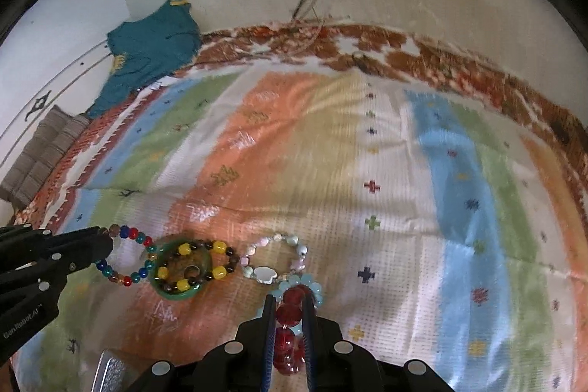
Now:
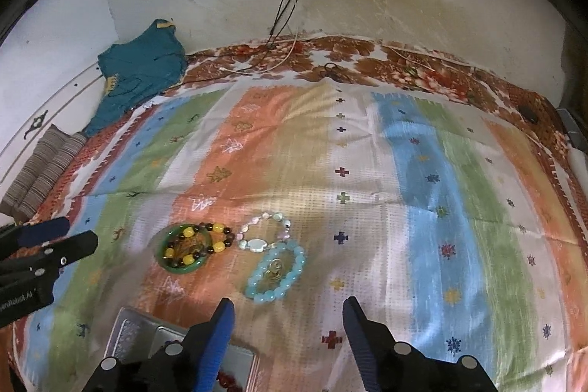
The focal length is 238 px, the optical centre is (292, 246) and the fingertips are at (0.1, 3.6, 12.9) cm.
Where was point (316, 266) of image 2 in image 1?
[334, 309]
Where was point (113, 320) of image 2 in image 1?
[100, 348]
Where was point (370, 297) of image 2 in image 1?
[391, 350]
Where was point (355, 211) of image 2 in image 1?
[385, 242]
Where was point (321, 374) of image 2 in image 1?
out of view
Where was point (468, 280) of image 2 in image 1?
[495, 331]
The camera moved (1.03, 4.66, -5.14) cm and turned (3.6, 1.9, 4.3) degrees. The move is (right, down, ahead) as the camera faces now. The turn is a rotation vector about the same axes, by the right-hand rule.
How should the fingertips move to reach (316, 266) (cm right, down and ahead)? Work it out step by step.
Match in image 1: (334, 309)
Lens distortion: small
With the camera's turn undone = (334, 309) rotated by (-3.6, -1.9, -4.3) degrees = (332, 322)
Disparity in y = 322 - 266 = 56 px
Pixels from centre = 322 - 246 = 76 px
Depth = (focal length * move down - pixels from centre * move ahead) / disparity = (238 * 4.66 - 76 * (-5.14)) / 56 = (1109.08 - (-390.64)) / 56 = 1499.72 / 56 = 26.8 cm
Right of the camera = (x - centre x) * depth / focal length = (316 - 292) * 26.8 / 238 = 2.7 cm
Down from the camera = (y - centre y) * depth / focal length = (266 - 246) * 26.8 / 238 = 2.3 cm
Offset = (right, down, depth) - fingertips = (2.7, 2.3, 26.8) - (0.1, 3.6, 12.9) = (2.6, -1.3, 13.9) cm
Would the fingertips close on that exact spot? no
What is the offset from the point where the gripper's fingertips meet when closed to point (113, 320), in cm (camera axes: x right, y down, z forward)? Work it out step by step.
Match in image 1: (100, 348)
Lens distortion: too large to triangulate
Depth: about 22.8 cm
Right of the camera: about -22.9 cm
Down from the camera: about 9.3 cm
Offset = (right, down, depth) - fingertips = (-22.9, 9.3, 22.8) - (0.1, 3.6, 12.9) = (-23.0, 5.7, 9.9) cm
Would the fingertips close on that exact spot? no
